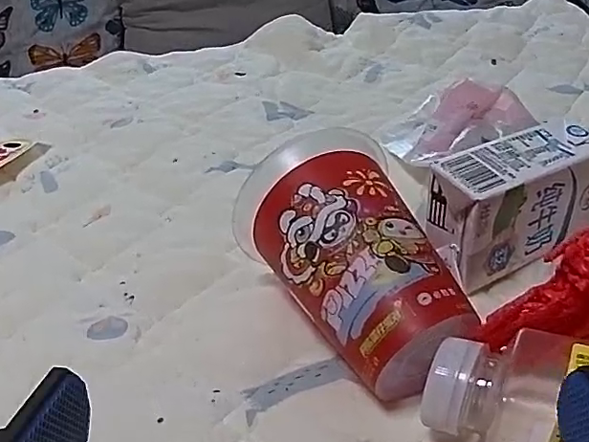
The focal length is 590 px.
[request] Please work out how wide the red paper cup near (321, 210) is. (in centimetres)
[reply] About 6.5 cm across.
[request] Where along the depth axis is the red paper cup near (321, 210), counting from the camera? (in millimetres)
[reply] Estimated at 264 mm.
